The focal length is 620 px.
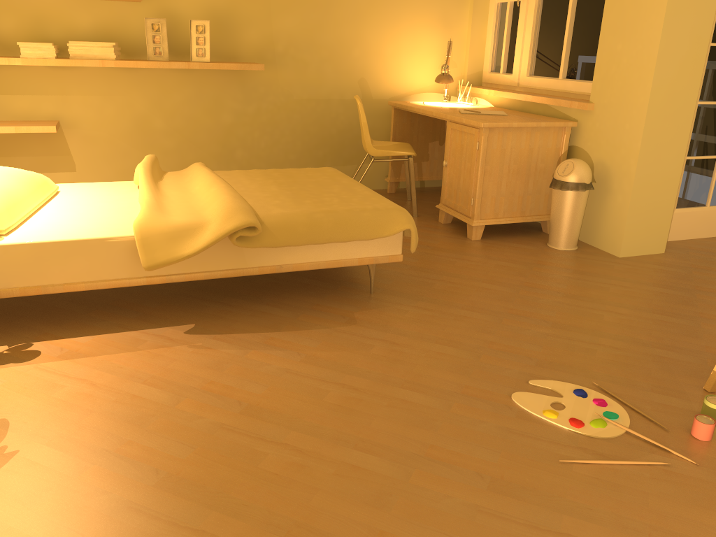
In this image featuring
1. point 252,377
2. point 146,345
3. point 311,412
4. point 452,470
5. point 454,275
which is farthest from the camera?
point 454,275

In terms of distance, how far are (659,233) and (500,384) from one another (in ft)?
6.74

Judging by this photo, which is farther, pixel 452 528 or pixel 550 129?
pixel 550 129

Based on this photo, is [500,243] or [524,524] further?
[500,243]

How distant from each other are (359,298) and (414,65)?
269 centimetres

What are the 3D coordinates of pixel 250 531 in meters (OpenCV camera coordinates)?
(-0.26, 0.63, 1.50)

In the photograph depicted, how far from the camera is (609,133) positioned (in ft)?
11.9

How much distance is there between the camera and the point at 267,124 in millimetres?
4648

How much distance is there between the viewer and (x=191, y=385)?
212cm

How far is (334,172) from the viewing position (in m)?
3.56

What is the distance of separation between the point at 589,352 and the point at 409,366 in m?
0.74

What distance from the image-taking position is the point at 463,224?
4.19 meters

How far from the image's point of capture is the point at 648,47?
3302 millimetres

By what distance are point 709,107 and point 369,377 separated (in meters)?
2.93

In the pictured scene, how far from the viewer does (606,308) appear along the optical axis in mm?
2892

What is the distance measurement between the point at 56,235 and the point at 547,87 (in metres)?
3.32

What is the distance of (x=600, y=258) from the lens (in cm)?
361

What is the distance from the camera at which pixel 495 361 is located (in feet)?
7.76

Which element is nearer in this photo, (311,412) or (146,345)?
(311,412)

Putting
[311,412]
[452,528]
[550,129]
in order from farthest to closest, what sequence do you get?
1. [550,129]
2. [311,412]
3. [452,528]

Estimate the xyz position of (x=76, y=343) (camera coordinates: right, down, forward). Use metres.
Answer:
(-1.08, 0.29, 2.38)

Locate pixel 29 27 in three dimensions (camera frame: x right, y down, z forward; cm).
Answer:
(-208, -153, 393)

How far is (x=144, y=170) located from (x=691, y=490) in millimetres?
2615
